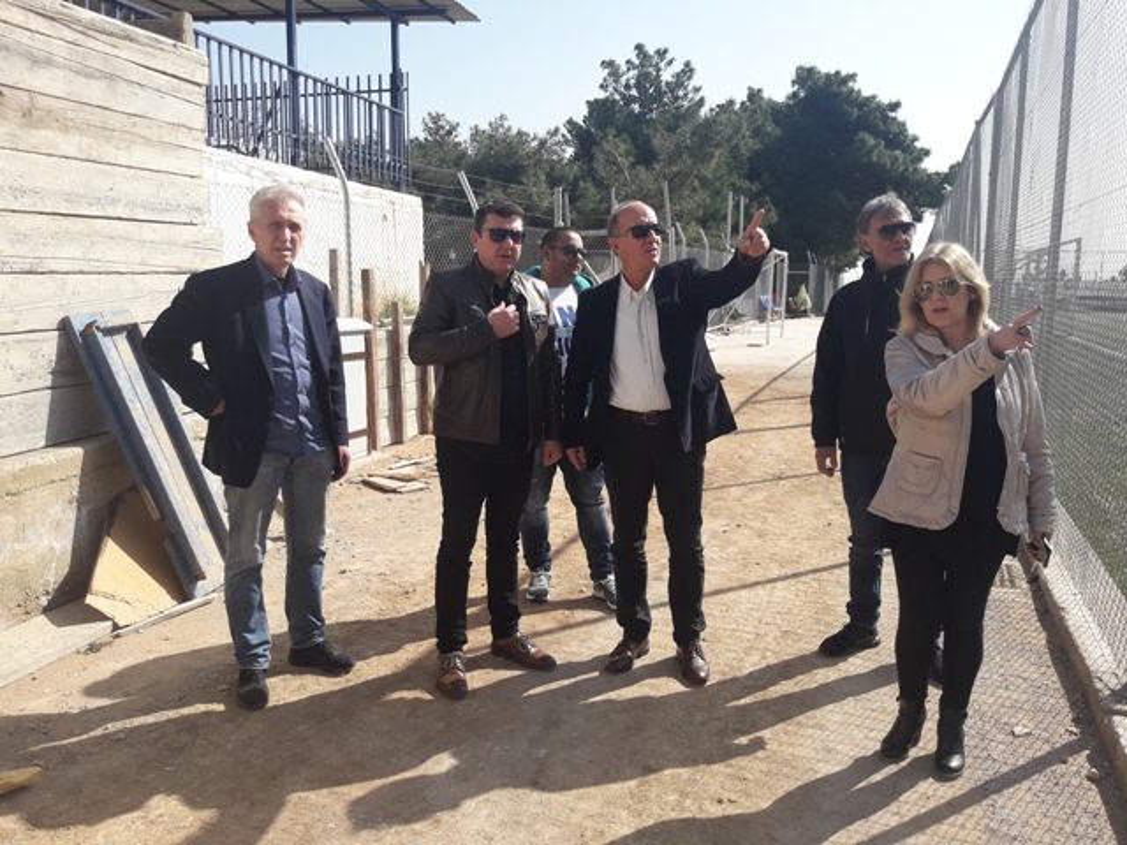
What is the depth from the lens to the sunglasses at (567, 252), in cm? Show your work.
Opposite edges: (552, 248), (586, 256)
Actual span parallel to the image plane ~ 15.0 cm
Span in the image = sqrt((586 - 552)**2 + (256 - 248)**2) = 35 px
Focal length ~ 910 px
Depth = focal length * actual span / span in the image = 910 * 15.0 / 35 = 390.0 cm
